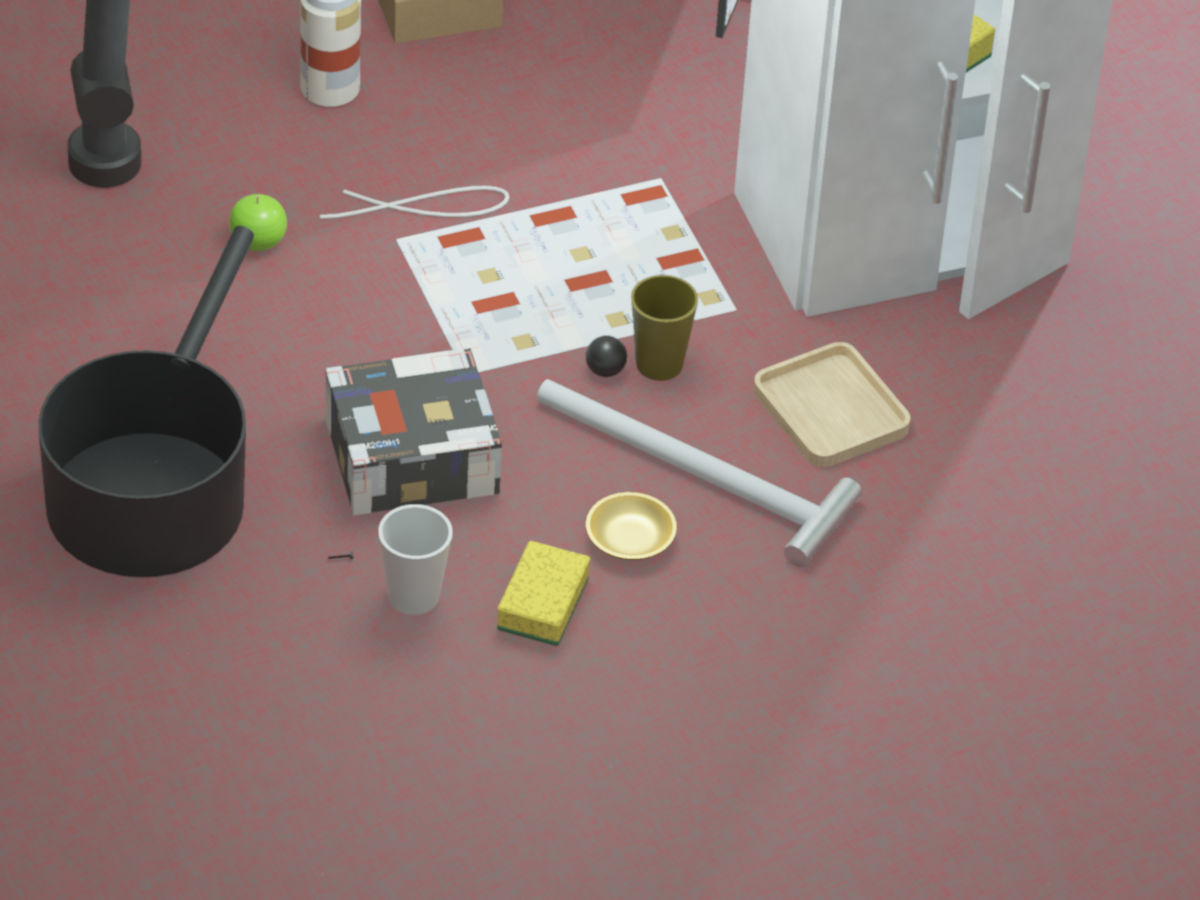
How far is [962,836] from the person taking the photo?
4.366 meters

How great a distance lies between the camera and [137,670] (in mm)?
4461

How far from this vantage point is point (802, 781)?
14.447 feet

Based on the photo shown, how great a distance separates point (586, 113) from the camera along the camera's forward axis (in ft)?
16.539

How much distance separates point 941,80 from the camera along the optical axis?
465.3 cm

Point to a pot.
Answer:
[148,450]

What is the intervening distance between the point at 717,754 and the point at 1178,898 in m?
0.451

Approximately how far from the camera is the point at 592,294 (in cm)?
484.7

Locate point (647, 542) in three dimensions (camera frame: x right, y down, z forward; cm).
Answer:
(4.7, 9.1, 460.2)

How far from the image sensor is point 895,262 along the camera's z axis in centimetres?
482.0

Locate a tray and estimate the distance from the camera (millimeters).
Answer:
(831, 404), 4748 millimeters

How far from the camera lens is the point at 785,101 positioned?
473.5 cm

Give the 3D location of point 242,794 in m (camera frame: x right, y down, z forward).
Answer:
(-0.332, 0.320, 4.361)

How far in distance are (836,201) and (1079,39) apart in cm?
29.3

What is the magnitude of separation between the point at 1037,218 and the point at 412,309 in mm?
648

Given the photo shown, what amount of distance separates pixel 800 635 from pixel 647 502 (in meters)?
0.215

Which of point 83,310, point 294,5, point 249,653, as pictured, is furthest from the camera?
point 294,5

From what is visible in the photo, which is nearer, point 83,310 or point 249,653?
point 249,653

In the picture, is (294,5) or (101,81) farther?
(294,5)
